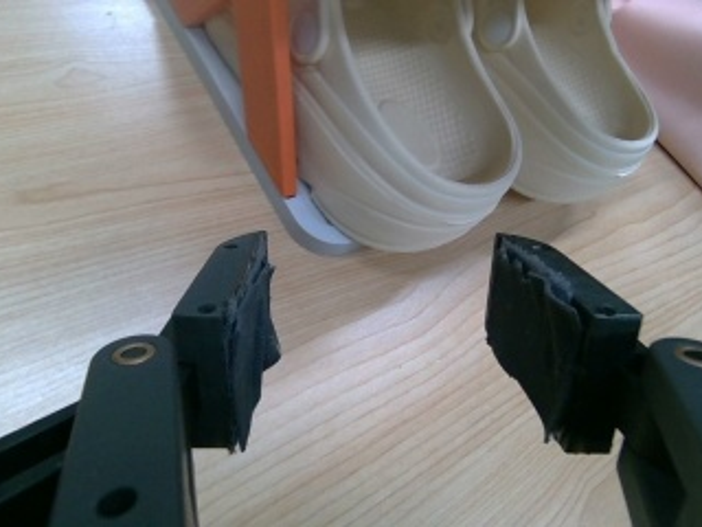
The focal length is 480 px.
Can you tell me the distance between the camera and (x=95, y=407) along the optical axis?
59 millimetres

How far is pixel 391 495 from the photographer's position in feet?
0.616

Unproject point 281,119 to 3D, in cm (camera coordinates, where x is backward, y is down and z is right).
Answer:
(-19.4, -5.9, -2.9)

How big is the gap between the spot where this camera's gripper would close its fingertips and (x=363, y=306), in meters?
0.110

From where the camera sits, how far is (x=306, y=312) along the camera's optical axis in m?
0.208

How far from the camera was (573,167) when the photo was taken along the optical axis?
0.246 meters

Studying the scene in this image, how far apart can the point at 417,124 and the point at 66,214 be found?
15.6cm

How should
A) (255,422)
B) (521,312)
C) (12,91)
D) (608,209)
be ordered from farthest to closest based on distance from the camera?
1. (608,209)
2. (12,91)
3. (255,422)
4. (521,312)

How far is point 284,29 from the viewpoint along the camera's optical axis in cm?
17.8

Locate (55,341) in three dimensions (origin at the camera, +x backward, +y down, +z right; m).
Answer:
(-0.166, 0.028, -0.106)

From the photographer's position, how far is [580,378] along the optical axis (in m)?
0.077

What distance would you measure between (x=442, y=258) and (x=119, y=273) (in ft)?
0.504

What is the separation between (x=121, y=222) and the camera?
19.4 cm

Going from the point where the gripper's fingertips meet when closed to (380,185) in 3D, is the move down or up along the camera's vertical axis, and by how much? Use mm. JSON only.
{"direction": "up", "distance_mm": 32}

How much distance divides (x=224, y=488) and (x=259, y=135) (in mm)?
144

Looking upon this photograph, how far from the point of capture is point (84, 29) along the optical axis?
228 millimetres

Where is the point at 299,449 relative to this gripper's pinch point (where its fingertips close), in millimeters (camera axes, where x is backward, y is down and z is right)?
(-70, 69, -26)

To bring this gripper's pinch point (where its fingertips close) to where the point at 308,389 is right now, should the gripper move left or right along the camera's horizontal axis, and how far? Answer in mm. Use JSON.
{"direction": "left", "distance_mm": 23}

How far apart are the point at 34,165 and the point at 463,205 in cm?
17.6

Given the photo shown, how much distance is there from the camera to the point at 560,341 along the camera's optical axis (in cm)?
8.0

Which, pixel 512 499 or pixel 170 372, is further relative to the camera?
pixel 512 499

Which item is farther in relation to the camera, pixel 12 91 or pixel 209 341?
pixel 12 91

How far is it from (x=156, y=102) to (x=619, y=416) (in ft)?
0.744

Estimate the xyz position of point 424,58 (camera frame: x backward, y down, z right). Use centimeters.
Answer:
(-23.4, -10.0, 3.6)

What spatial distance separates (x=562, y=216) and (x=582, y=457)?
14.3 centimetres

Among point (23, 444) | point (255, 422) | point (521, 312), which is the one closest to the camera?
point (23, 444)

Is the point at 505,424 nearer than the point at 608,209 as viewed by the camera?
Yes
